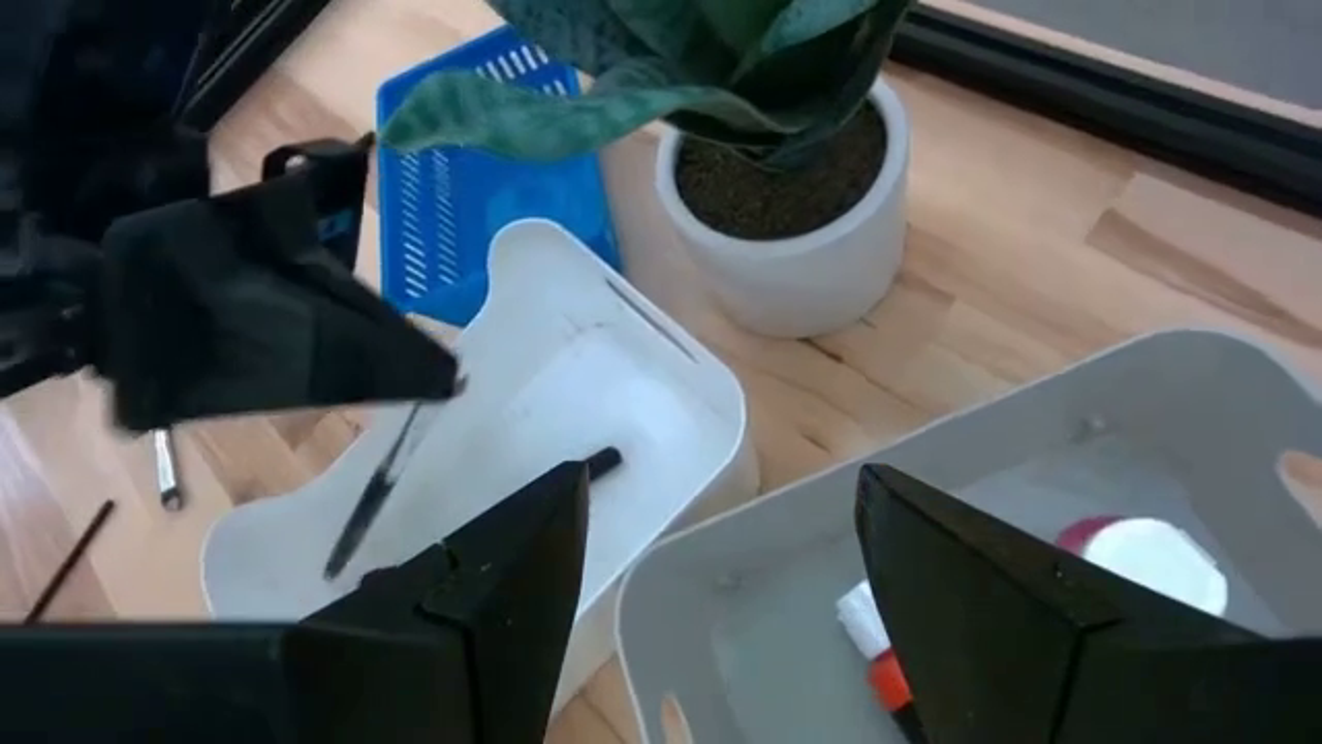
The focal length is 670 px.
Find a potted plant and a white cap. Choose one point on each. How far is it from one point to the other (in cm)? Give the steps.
Potted plant: at (781, 156), depth ≈ 22.8 cm
White cap: at (856, 606), depth ≈ 22.8 cm
Offset in the image plane ≈ 15.5 cm
Depth offset = 22.8 - 22.8 = 0.0 cm
Distance = √(offset in the image plane² + depth offset²) = √(15.5² + 0.0²) = 15.5 cm
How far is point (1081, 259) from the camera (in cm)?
27.6
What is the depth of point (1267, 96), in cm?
26.2
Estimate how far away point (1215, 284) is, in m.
0.26
